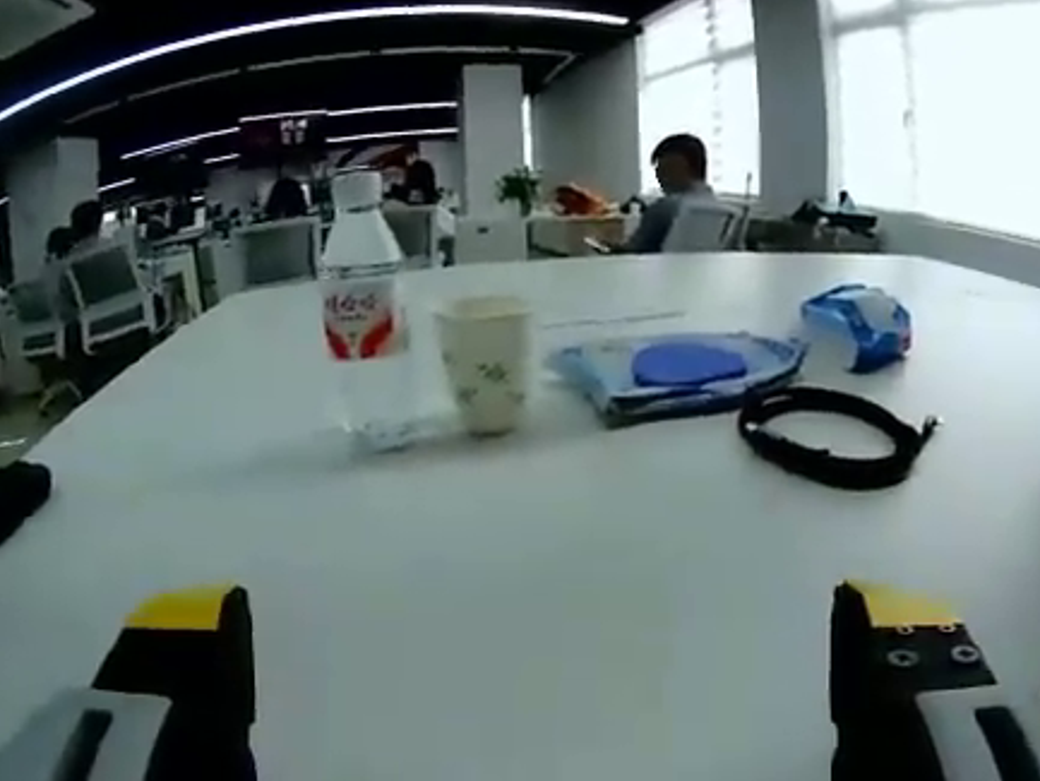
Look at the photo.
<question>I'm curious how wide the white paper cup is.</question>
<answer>Close to 5.6 centimeters.</answer>
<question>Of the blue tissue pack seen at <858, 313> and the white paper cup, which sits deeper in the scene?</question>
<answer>The blue tissue pack, it's more distant.</answer>
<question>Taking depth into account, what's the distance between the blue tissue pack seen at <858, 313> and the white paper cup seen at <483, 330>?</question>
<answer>About 38.2 centimeters.</answer>
